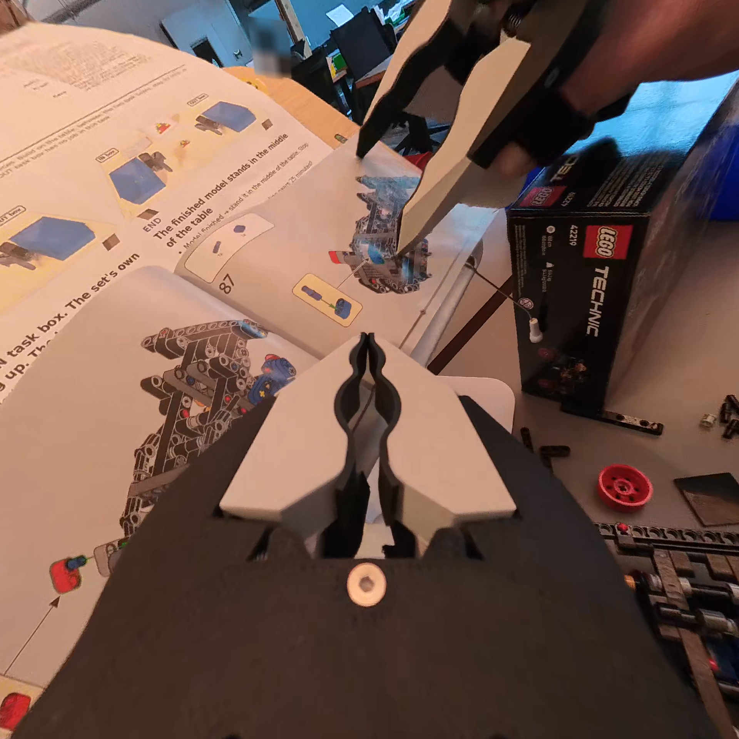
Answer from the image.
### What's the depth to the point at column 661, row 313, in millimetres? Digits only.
312

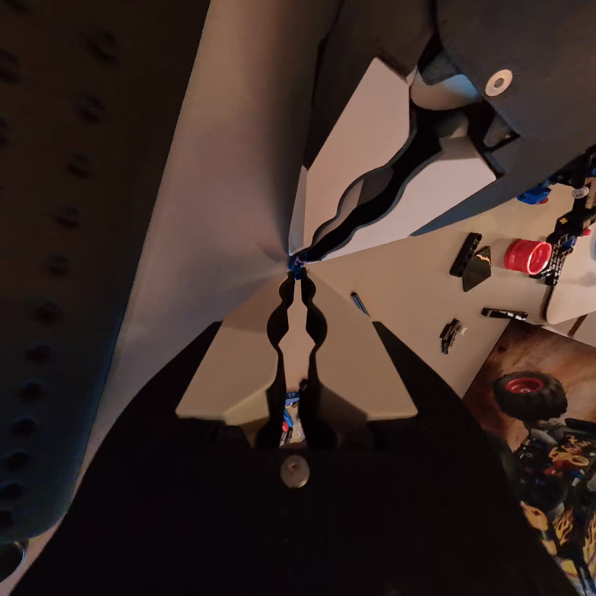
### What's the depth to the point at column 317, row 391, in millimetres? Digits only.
72

